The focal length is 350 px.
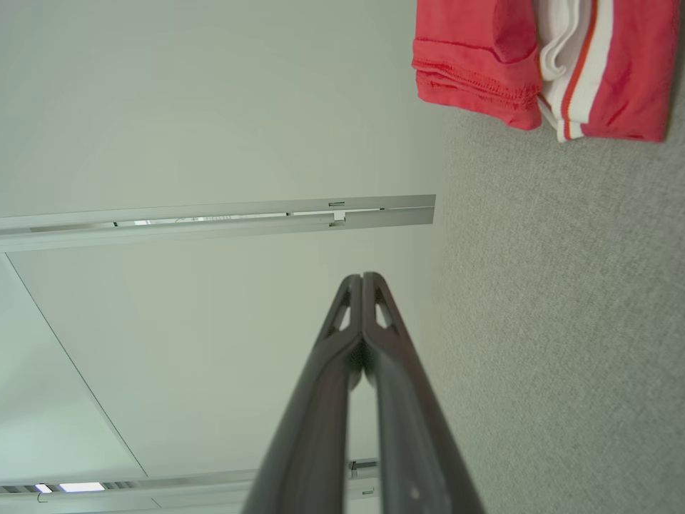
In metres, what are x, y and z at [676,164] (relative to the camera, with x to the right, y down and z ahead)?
(0.123, -0.034, 0.122)

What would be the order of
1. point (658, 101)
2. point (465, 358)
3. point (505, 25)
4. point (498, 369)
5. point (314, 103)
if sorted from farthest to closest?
point (314, 103) > point (465, 358) > point (498, 369) > point (505, 25) > point (658, 101)

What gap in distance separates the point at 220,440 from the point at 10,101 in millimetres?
1129

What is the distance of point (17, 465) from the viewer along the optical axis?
1253 millimetres

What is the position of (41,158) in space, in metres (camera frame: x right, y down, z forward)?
(-0.616, -0.203, 0.709)

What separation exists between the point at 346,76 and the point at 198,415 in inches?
43.50

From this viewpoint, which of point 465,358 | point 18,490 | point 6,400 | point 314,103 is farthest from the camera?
point 18,490

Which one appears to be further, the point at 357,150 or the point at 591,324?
the point at 357,150

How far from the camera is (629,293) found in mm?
146

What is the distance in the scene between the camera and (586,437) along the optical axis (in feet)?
0.582

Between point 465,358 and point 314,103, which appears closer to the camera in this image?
point 465,358

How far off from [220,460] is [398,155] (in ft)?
4.158

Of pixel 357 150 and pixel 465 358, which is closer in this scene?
pixel 465 358

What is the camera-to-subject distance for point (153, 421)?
115.4 cm

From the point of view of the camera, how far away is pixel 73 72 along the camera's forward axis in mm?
634

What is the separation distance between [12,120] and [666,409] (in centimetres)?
99.7

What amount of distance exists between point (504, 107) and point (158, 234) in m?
0.801

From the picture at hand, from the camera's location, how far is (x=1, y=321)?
0.909 meters

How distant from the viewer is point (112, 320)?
3.043 feet

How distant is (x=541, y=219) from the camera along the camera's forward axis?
8.02 inches

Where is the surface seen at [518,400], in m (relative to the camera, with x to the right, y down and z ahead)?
(0.122, 0.100, 0.240)

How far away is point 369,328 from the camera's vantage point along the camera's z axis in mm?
81

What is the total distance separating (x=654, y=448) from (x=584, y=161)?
131mm
